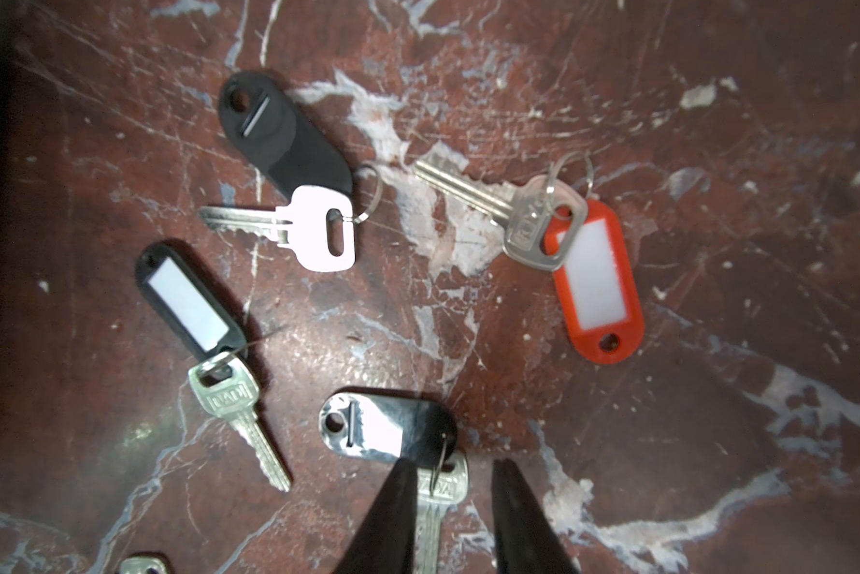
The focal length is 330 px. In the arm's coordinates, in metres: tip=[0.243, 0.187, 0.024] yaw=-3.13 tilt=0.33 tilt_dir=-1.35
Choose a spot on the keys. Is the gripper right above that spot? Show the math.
Keys: at (321, 229)
Spot straight below the gripper: (459, 435)
Offset right in the picture ≈ -0.044 m
Offset up in the picture ≈ 0.066 m
Picture right, in the arm's axes = (cos(yaw), sin(yaw)) = (cos(-3.13), sin(-3.13)) = (-1.000, -0.012)
Picture up, in the arm's axes = (-sin(yaw), cos(yaw)) = (0.012, -1.000)
Move = offset right × picture right + offset up × picture up = -0.044 × (-1.000, -0.012) + 0.066 × (0.012, -1.000) = (0.045, -0.065) m
Goal = tip + move = (0.243, 0.187) + (0.045, -0.065) = (0.288, 0.122) m
Length of the move = √(0.045² + (-0.065)²) = 0.079 m
Lined up (within 0.02 m)? 0.079 ≥ 0.02, so no
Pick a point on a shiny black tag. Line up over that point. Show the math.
Shiny black tag: at (386, 431)
Spot straight below the gripper: (459, 435)
Offset right in the picture ≈ -0.026 m
Offset up in the picture ≈ 0.000 m
Picture right, in the arm's axes = (cos(yaw), sin(yaw)) = (cos(-3.13), sin(-3.13)) = (-1.000, -0.012)
Picture up, in the arm's axes = (-sin(yaw), cos(yaw)) = (0.012, -1.000)
Move = offset right × picture right + offset up × picture up = -0.026 × (-1.000, -0.012) + 0.000 × (0.012, -1.000) = (0.026, 0.000) m
Goal = tip + move = (0.243, 0.187) + (0.026, 0.000) = (0.269, 0.187) m
Length of the move = √(0.026² + 0.000²) = 0.026 m
Lined up already (within 0.02 m)? 0.026 ≥ 0.02, so no
